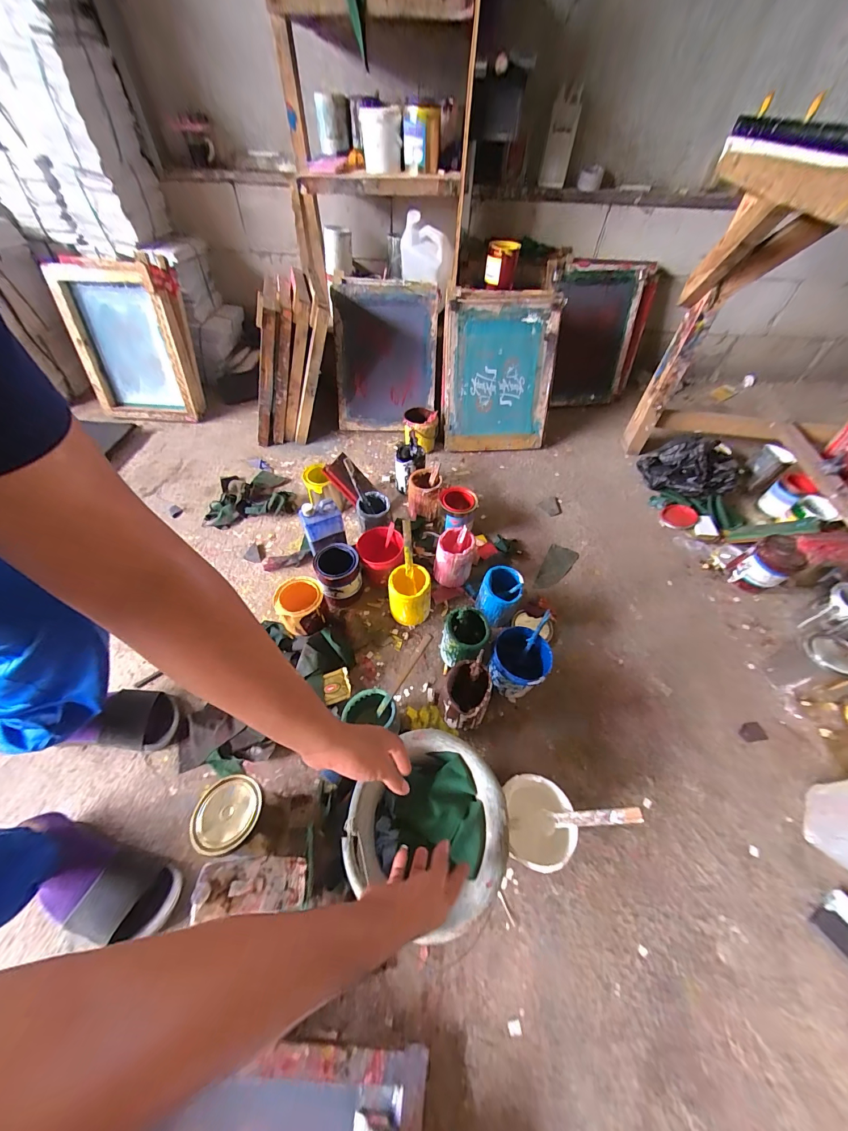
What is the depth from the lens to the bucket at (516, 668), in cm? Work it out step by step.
Edge pixels: (515, 626), (515, 700)
Actual size parallel to the image plane ≈ 17.0 cm
Apparent size = 700 - 626 = 74 px
Focal length ≈ 360 px
Distance from the camera = focal length × actual size / apparent size = 360 × 17.0 / 74 = 82.7 cm
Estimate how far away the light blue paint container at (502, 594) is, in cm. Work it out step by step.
Edge pixels: (513, 568), (490, 628)
Actual size parallel to the image plane ≈ 16.5 cm
Apparent size = √((513 - 490)² + (628 - 568)²) = 64 px
Distance from the camera = focal length × actual size / apparent size = 360 × 16.5 / 64 = 92.8 cm
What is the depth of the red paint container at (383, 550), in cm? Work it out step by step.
Edge pixels: (379, 526), (379, 585)
Actual size parallel to the image plane ≈ 16.0 cm
Apparent size = 585 - 526 = 59 px
Distance from the camera = focal length × actual size / apparent size = 360 × 16.0 / 59 = 97.6 cm
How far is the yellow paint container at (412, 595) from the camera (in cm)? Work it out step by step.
Edge pixels: (412, 564), (412, 627)
Actual size parallel to the image plane ≈ 16.1 cm
Apparent size = 627 - 564 = 63 px
Distance from the camera = focal length × actual size / apparent size = 360 × 16.1 / 63 = 92.0 cm
